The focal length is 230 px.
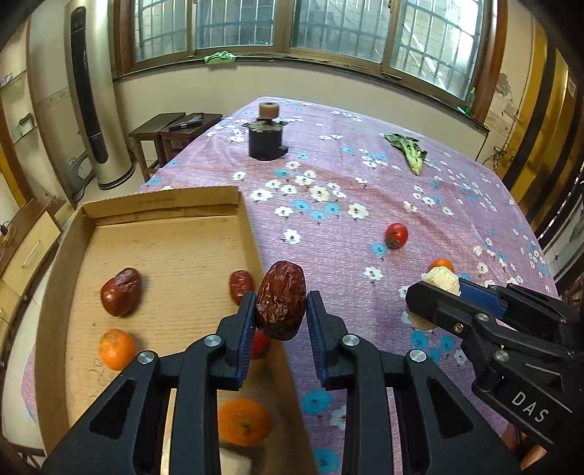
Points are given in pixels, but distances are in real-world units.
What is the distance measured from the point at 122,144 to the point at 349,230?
1.942 meters

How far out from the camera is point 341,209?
289mm

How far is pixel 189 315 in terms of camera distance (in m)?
0.174

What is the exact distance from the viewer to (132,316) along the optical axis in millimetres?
159

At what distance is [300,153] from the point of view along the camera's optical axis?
15.00 inches

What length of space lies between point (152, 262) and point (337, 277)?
18.8 cm

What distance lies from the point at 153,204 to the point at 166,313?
0.414 ft

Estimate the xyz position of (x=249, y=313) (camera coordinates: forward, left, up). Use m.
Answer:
(0.101, 0.015, -0.034)

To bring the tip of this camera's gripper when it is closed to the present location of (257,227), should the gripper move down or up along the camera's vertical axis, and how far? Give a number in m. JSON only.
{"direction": "up", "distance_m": 0.049}

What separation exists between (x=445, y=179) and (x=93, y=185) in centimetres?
238.9

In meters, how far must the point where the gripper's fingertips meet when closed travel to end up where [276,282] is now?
0.020

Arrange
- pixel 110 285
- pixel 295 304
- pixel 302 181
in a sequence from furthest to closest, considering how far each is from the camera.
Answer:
pixel 302 181
pixel 110 285
pixel 295 304

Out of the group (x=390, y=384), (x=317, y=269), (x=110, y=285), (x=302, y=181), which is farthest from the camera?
(x=302, y=181)

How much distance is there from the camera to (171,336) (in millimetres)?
157

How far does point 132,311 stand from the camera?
0.162m

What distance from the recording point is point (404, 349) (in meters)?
0.170

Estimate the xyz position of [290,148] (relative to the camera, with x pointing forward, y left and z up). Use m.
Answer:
(0.391, -0.018, 0.167)

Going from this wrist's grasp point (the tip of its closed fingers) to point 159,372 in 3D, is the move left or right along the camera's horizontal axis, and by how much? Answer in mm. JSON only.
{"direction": "left", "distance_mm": 44}

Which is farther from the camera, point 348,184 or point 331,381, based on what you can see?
point 348,184

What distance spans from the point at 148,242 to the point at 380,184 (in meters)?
0.349

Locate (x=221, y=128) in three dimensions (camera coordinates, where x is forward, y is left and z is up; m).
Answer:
(0.421, 0.126, 0.234)

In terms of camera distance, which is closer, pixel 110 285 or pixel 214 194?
pixel 110 285

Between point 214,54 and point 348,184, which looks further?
point 214,54

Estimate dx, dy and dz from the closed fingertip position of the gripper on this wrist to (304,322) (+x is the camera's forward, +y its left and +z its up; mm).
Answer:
(56, -21, -37)

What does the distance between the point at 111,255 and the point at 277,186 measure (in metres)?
0.233

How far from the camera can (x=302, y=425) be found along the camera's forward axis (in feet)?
0.347

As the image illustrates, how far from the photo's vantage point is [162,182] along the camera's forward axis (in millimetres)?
284
